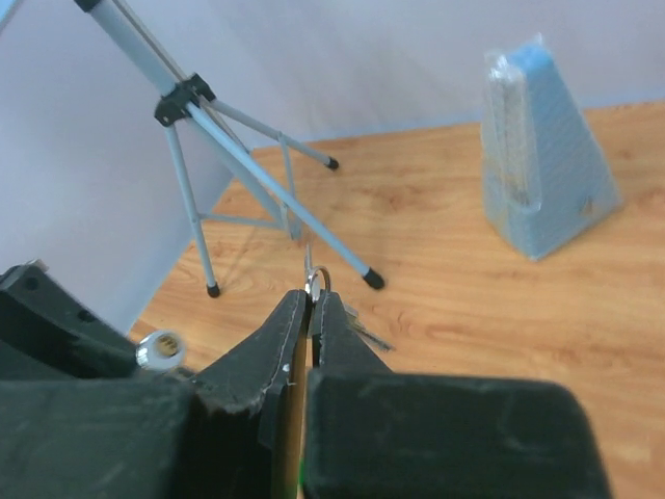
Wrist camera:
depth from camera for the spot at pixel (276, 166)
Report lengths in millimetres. The camera is 887 millimetres from the spot at pixel (276, 166).
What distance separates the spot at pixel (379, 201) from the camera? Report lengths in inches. It's roughly 26 inches from the lens.
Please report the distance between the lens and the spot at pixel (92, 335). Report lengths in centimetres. It's 24 centimetres away.
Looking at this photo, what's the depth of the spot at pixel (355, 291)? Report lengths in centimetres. Close to 58 centimetres.
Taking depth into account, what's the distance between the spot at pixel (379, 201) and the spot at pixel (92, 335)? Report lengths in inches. About 19 inches, straight-line.
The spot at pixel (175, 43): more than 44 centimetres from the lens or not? Yes
